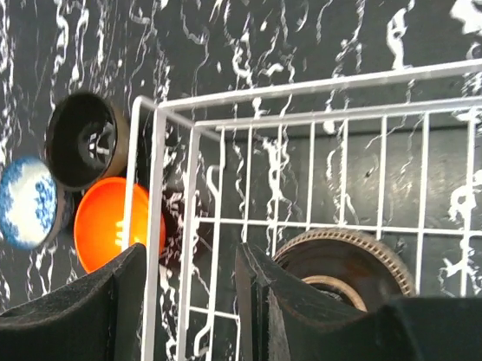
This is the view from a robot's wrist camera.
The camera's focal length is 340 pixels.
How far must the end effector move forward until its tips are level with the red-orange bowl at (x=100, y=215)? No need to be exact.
about 16 cm
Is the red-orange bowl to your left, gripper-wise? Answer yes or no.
yes
